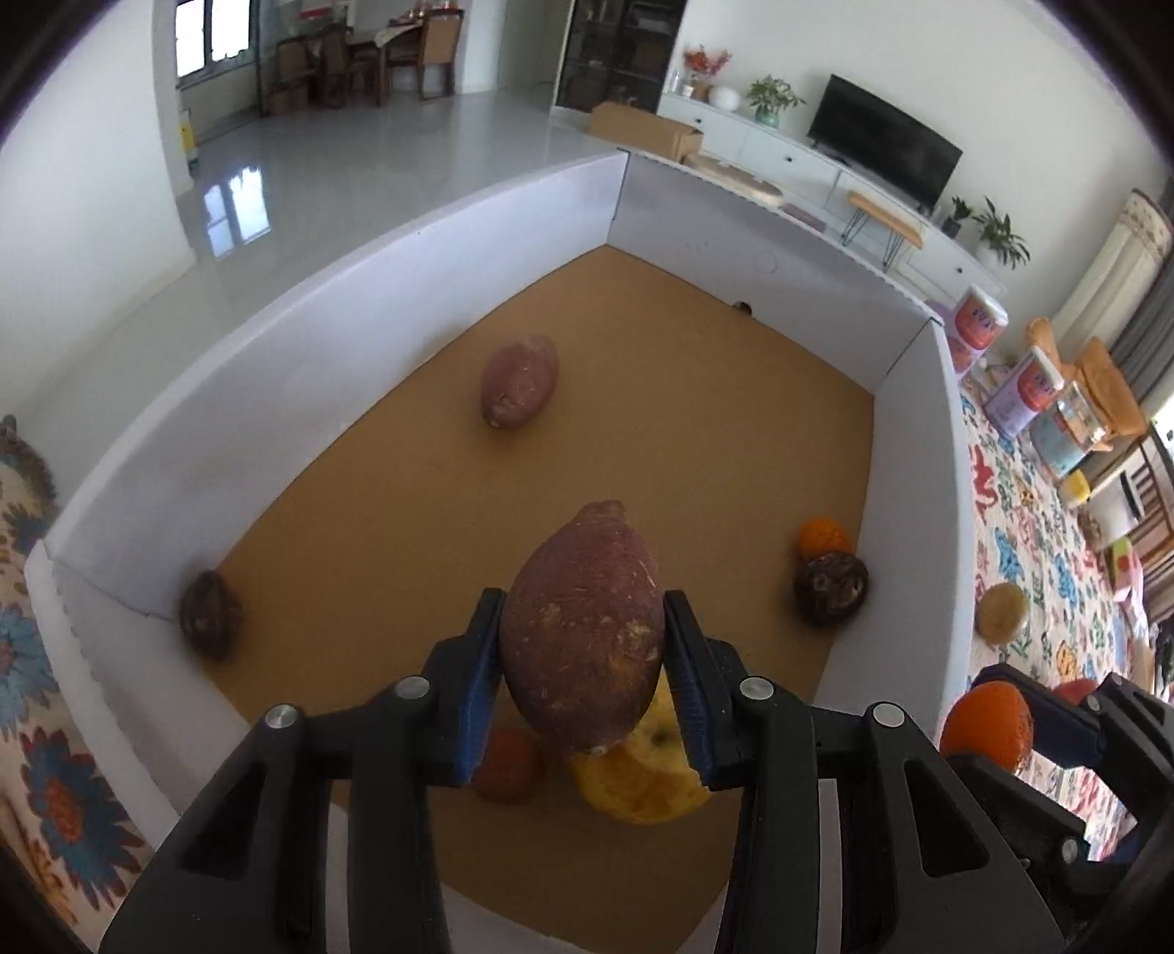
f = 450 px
To slide the brown sweet potato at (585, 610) toward the round fruit at (821, 534), which way do I push it, left or right, from the camera's view?
right

In a depth map where nearer surfaces are rendered brighter, which of the round fruit at (821, 534) or the brown sweet potato would appear brighter?
the brown sweet potato

If the brown sweet potato is ranked as more distant from the camera than the round fruit at (821, 534), is that ranking correct or wrong?
wrong

Project the centers of the brown sweet potato and the round fruit at (821, 534) onto the image's horizontal axis. Which end of the resulting interval, right or left, comes from the round fruit at (821, 534)?
right

